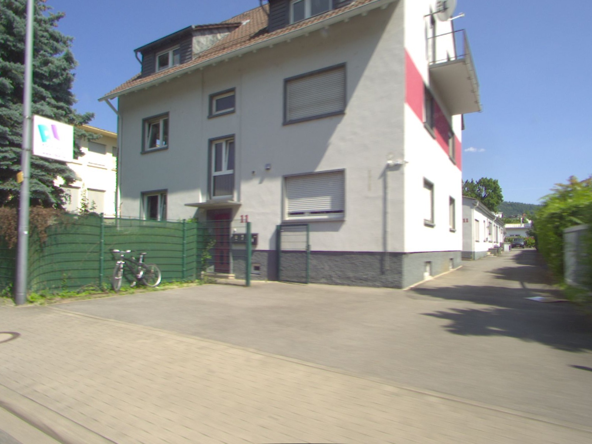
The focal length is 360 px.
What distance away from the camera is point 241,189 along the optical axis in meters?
12.5

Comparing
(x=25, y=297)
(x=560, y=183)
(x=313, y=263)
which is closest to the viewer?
(x=25, y=297)

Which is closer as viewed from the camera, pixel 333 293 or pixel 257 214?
pixel 333 293

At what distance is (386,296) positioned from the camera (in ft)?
28.0

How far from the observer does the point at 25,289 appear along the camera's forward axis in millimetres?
7270

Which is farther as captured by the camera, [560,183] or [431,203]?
[560,183]

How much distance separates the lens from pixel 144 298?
324 inches

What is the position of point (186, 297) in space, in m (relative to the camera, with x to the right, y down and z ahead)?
(-2.52, 1.68, 8.37)

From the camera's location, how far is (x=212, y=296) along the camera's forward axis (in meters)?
8.55

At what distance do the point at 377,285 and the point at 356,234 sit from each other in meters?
1.49

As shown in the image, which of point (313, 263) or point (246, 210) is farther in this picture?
point (246, 210)

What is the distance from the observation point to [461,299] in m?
8.16

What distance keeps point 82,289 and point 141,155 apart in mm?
8381

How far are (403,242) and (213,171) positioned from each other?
24.9 feet

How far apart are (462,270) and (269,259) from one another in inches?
380

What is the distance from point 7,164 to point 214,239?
773cm

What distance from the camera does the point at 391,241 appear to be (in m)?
9.70

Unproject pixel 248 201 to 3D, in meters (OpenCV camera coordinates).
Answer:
(-1.61, -0.68, 12.41)

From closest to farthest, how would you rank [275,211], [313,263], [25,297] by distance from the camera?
[25,297], [313,263], [275,211]

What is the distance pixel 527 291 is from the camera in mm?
9780

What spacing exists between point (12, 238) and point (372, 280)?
8632 millimetres

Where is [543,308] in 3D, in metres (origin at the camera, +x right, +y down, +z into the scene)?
(5.06, 1.70, 7.32)

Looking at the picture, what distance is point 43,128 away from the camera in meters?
7.68
